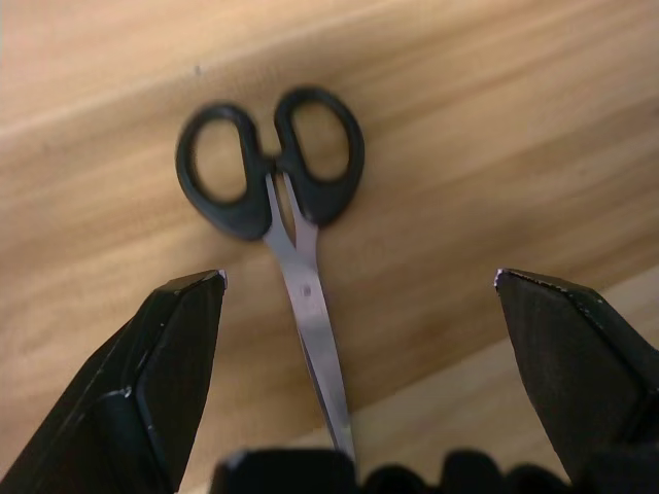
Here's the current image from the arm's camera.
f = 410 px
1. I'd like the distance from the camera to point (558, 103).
14.5 cm
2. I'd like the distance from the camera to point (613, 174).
14.1 cm
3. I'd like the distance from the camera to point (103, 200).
12.8 cm
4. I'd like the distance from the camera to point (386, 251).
13.0 cm
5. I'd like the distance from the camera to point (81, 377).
6.3 cm
